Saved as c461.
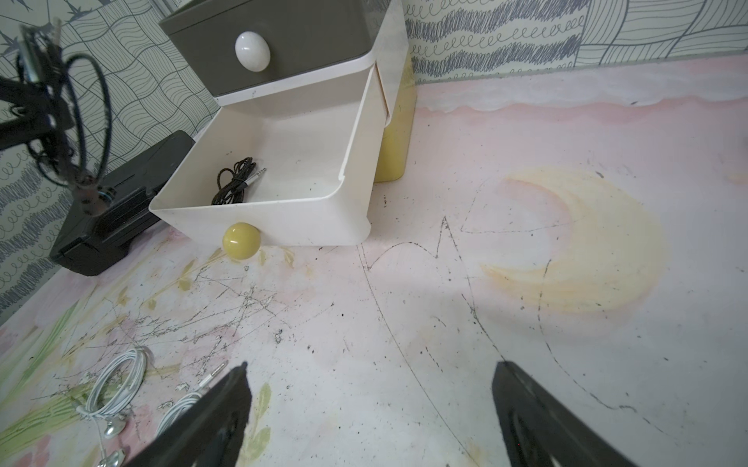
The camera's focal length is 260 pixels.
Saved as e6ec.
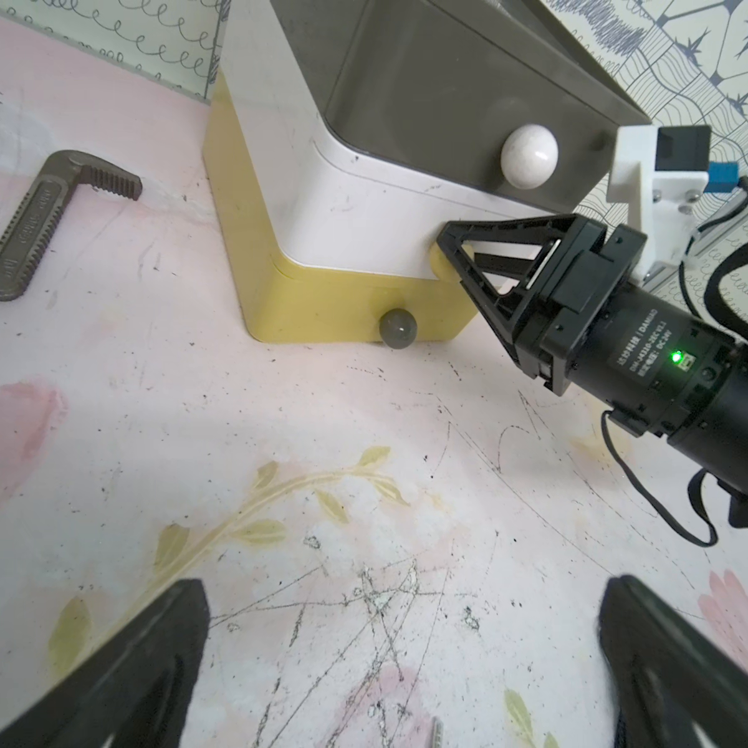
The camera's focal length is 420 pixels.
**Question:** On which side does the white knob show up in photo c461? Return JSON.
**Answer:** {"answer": "left"}

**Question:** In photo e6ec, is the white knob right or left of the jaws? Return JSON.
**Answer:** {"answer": "right"}

